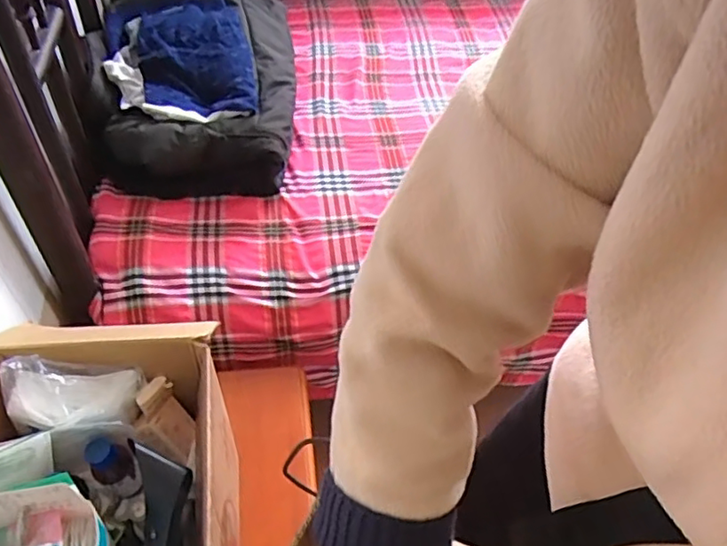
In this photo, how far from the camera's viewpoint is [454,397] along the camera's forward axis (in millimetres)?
326

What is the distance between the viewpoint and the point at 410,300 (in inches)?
11.68

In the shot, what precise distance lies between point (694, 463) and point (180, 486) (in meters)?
0.486

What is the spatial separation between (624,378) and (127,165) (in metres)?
0.817

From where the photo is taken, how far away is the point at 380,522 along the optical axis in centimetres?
33.4

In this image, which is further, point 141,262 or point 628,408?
point 141,262

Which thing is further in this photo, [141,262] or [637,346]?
[141,262]

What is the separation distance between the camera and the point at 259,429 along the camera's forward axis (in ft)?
2.739

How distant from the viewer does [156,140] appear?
2.870 feet

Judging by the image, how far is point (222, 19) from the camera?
1044 millimetres

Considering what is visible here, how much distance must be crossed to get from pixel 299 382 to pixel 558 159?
2.216 ft

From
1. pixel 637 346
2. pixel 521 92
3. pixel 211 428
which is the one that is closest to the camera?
pixel 637 346

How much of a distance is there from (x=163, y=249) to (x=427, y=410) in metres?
0.684

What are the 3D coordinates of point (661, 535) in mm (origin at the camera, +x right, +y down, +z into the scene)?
(148, 131, 299)

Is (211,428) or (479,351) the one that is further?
(211,428)

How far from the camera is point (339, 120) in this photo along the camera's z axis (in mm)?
1131

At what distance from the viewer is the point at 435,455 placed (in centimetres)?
33.0

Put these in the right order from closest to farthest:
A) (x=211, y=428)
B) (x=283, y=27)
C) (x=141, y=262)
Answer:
(x=211, y=428)
(x=141, y=262)
(x=283, y=27)

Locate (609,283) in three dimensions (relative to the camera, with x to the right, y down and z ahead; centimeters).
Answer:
(9.3, 0.5, 23.6)

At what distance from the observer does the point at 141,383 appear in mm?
631

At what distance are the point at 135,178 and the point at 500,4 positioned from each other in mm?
932

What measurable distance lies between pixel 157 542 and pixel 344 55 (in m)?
1.011

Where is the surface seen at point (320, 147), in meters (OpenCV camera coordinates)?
(-0.076, -0.215, 1.074)
